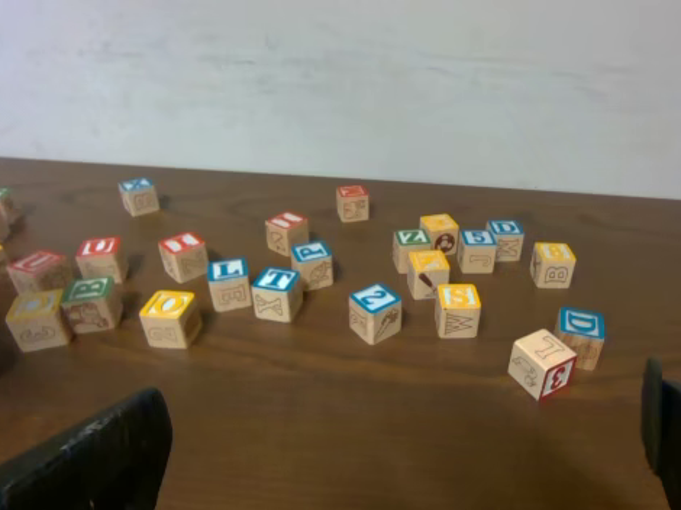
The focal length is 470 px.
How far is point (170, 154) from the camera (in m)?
0.625
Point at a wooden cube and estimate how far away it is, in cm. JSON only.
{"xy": [541, 368], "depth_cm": 30.0}
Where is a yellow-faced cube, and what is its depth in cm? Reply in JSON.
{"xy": [554, 255], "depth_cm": 40.8}
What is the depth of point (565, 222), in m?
0.536
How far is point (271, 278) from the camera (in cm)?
36.7
